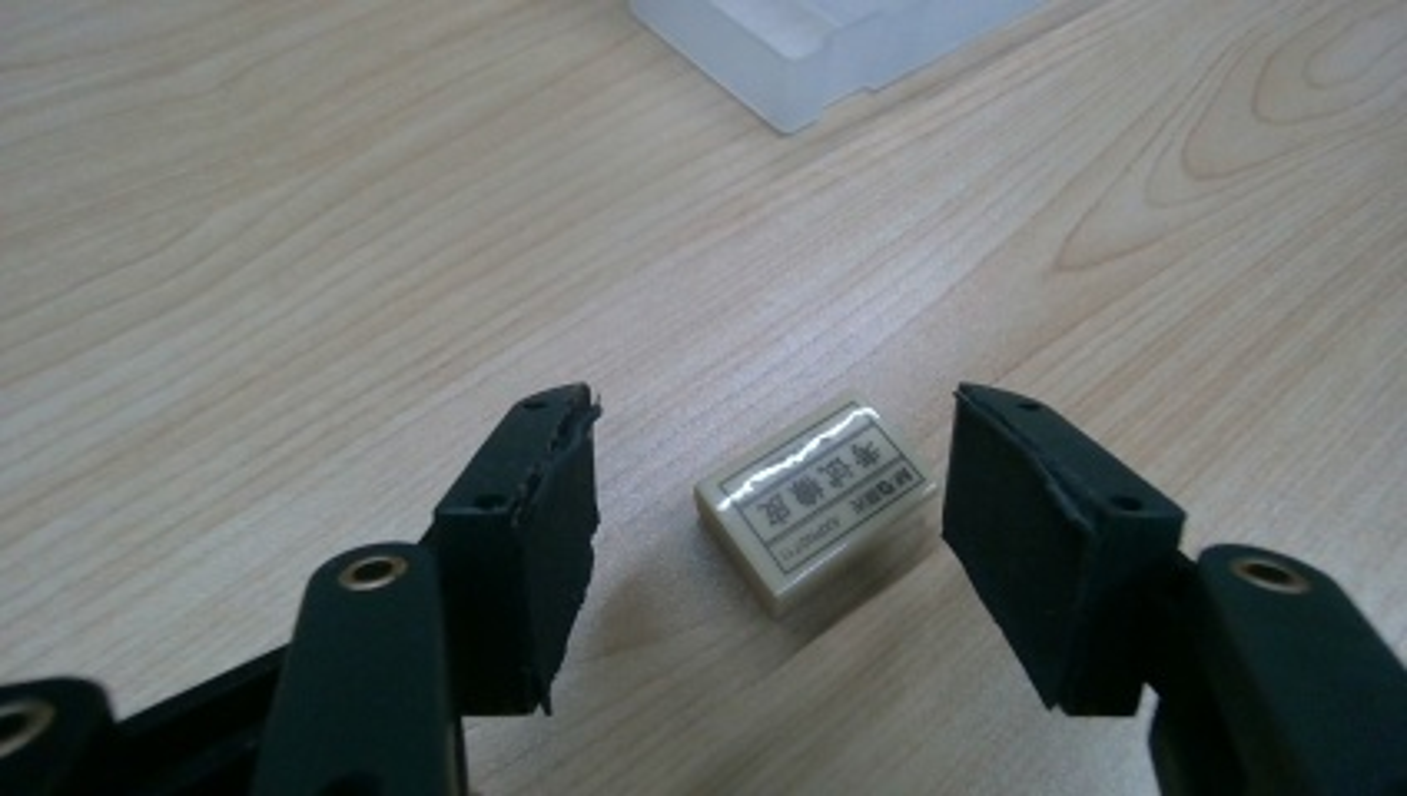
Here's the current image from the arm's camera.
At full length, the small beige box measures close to 3.3 cm.
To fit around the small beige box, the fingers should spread 2.2 cm.
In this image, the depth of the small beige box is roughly 11.3 cm.
